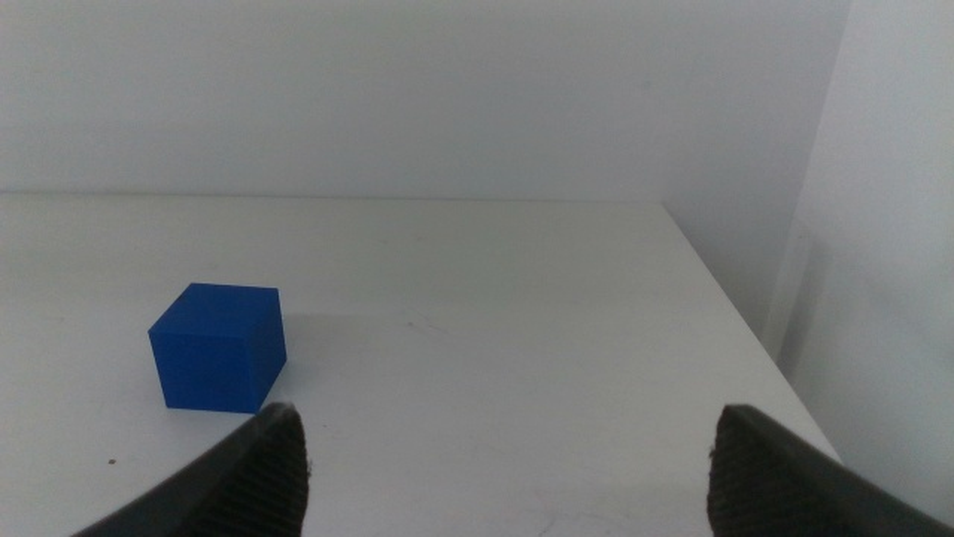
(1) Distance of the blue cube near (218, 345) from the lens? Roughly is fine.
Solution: 350 millimetres
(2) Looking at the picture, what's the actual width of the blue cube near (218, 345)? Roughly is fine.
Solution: 75 millimetres
